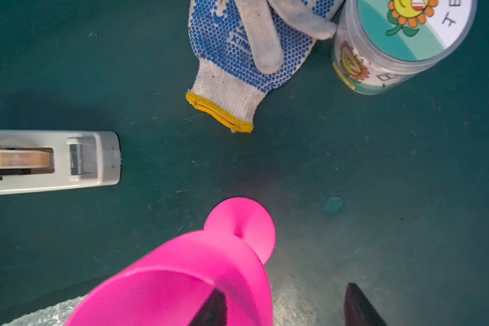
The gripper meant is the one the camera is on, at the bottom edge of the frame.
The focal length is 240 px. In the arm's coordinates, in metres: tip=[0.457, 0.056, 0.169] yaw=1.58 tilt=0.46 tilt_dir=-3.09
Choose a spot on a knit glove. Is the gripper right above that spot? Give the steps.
Knit glove: pixel (252, 44)
Spot straight below the gripper: (282, 223)
Error right in the image: about -0.030 m
Error up in the image: about 0.162 m
Image right, in the arm's axes = (cos(yaw), sin(yaw)) = (cos(1.58), sin(1.58)) = (-0.009, 1.000)
Image up, in the arm's axes = (-sin(yaw), cos(yaw)) = (-1.000, -0.009)
Move = error right * image right + error up * image up = -0.030 * (-0.009, 1.000) + 0.162 * (-1.000, -0.009) = (-0.162, -0.031) m
New position = tip + move = (0.457, 0.056) + (-0.162, -0.031) = (0.295, 0.025) m
Distance to move = sqrt((-0.162)^2 + (-0.031)^2) = 0.165 m
Lined up (within 0.02 m)? 0.165 >= 0.02, so no
